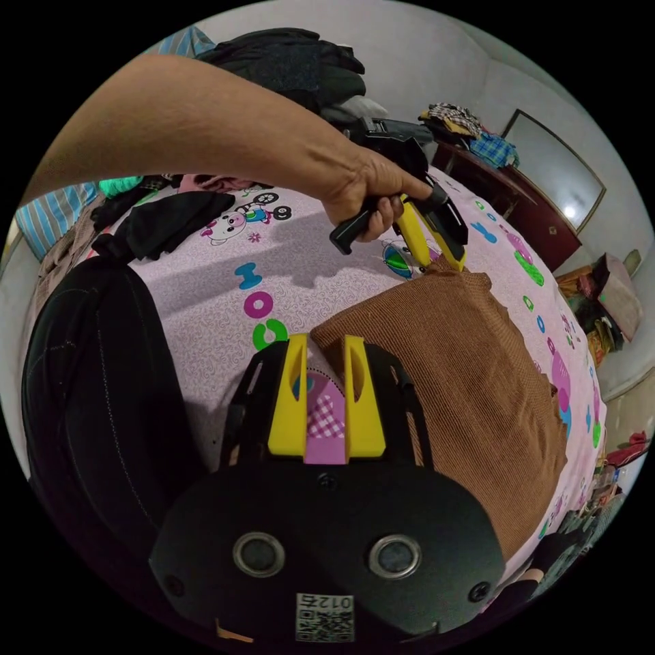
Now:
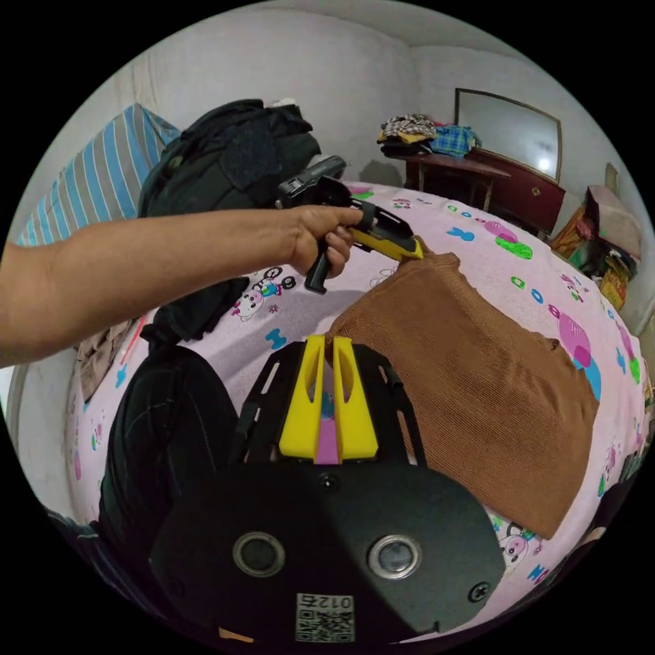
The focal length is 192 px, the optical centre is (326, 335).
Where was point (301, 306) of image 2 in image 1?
[292, 243]
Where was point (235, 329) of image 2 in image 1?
[201, 253]
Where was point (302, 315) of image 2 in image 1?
[290, 254]
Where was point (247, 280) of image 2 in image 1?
[233, 199]
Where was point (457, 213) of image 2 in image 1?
[483, 211]
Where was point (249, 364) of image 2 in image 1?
[205, 301]
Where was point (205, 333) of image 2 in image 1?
[163, 253]
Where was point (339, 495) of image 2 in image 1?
on the gripper
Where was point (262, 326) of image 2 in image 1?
[234, 256]
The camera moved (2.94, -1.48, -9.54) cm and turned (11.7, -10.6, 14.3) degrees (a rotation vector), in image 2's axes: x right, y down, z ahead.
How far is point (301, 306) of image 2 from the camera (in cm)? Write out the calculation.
Same point in image 1: (292, 243)
Lens distortion: too large to triangulate
Depth by eye: about 43.1 cm
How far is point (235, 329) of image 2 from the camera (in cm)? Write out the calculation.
Same point in image 1: (201, 253)
Lens distortion: too large to triangulate
Depth by eye: about 43.4 cm
